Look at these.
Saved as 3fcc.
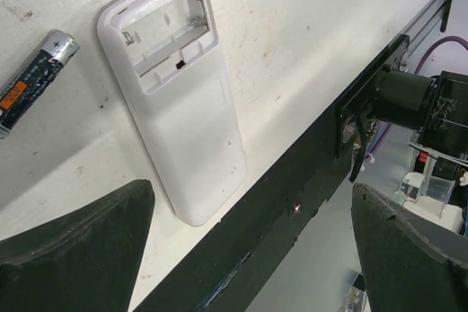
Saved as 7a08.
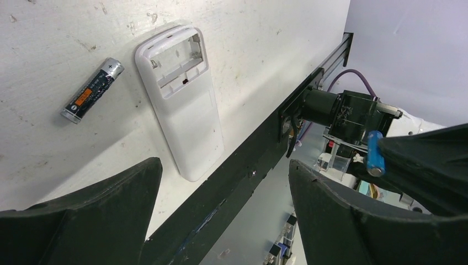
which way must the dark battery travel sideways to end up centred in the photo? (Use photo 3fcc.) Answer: right
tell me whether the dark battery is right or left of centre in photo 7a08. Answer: left
